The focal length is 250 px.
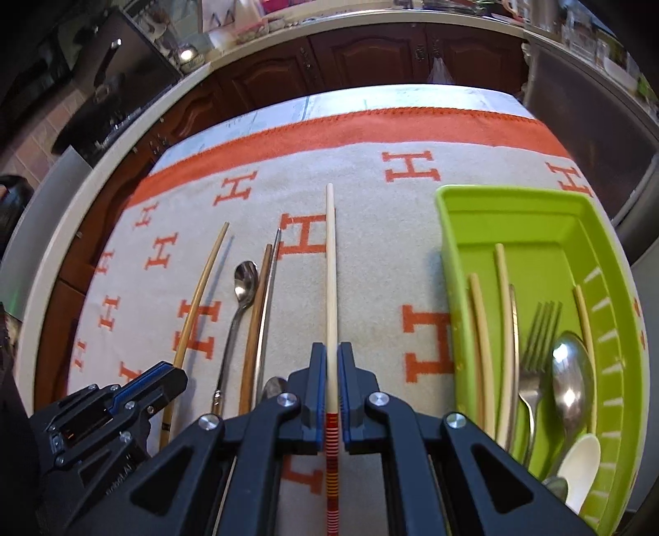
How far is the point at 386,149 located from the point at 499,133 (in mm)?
136

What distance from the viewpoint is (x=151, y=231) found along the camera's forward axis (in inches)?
10.13

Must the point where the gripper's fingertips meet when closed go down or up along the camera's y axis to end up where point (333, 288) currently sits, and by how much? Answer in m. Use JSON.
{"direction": "up", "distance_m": 0.034}

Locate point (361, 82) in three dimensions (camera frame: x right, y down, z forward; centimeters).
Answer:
(10.5, -67.3, 63.7)

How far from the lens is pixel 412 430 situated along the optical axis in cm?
6.4

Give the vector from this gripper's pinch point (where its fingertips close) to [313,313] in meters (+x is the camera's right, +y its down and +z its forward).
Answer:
(-0.012, -0.018, 0.026)

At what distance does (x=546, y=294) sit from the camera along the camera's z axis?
0.118m

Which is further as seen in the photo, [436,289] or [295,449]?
[436,289]

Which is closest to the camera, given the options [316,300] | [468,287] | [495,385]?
[495,385]

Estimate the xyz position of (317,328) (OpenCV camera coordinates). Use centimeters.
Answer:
(-0.8, 2.7, 15.1)

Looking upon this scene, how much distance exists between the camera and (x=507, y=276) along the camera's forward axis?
125 millimetres

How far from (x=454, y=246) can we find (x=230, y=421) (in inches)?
4.45

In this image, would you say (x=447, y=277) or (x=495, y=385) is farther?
(x=447, y=277)

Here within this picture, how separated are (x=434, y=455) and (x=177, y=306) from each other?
0.212 m

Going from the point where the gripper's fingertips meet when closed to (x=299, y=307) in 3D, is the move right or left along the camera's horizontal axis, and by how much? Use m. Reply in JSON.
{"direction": "left", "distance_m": 0.021}

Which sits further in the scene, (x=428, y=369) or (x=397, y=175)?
(x=397, y=175)

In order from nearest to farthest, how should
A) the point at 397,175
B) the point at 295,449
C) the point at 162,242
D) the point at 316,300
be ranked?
the point at 295,449, the point at 316,300, the point at 397,175, the point at 162,242

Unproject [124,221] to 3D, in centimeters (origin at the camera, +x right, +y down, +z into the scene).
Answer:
(-34.7, -10.5, 30.8)

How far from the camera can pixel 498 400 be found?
0.102m

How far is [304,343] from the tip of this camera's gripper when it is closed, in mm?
26

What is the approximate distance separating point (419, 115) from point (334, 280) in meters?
0.224

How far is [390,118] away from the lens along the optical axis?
232 millimetres

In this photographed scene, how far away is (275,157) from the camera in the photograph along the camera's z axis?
0.245 metres

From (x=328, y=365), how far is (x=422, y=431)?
5.9 cm

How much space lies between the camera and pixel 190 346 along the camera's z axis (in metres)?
0.168

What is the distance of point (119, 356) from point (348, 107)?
40.1cm

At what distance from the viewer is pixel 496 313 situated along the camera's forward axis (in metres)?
0.123
